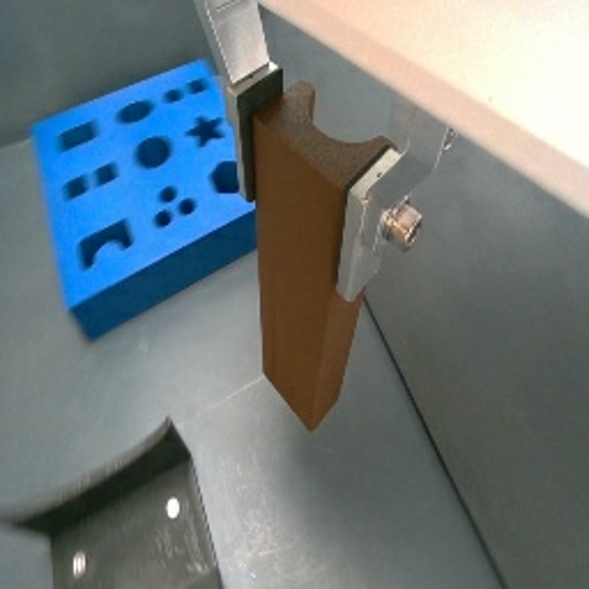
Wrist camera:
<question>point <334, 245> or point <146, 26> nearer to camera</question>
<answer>Point <334, 245>, by the look of it.</answer>
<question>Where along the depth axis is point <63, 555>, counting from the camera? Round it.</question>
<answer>Close to 0.28 metres.</answer>
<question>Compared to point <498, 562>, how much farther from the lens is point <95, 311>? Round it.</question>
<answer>0.07 metres behind.</answer>
